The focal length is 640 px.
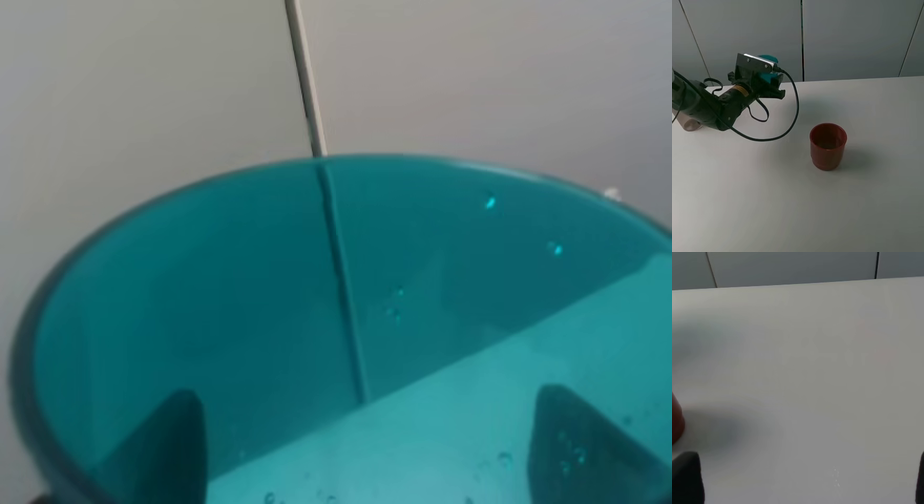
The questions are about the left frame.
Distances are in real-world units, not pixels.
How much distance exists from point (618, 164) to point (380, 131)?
20.3cm

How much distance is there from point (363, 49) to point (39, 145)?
0.19 meters

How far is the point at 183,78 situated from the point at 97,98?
0.150 feet

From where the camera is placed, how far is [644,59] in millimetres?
442

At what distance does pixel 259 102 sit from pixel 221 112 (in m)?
0.02

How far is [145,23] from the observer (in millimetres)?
330

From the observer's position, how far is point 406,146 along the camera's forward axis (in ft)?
1.36

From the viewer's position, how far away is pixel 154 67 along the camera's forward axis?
34.0 cm

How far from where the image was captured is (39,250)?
0.35 m

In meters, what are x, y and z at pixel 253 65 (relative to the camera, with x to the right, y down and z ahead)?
(-0.046, -0.104, 0.364)

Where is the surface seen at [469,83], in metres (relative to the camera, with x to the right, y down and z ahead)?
(0.087, -0.106, 0.412)

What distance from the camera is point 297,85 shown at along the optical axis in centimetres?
37.8

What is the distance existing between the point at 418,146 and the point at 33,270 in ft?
0.79

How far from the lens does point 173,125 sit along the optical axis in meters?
0.35

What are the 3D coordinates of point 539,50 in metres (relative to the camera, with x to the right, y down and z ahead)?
(0.133, -0.129, 0.417)

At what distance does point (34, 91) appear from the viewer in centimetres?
31.7

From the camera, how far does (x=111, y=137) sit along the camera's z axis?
34.3cm

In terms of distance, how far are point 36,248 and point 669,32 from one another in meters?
0.42
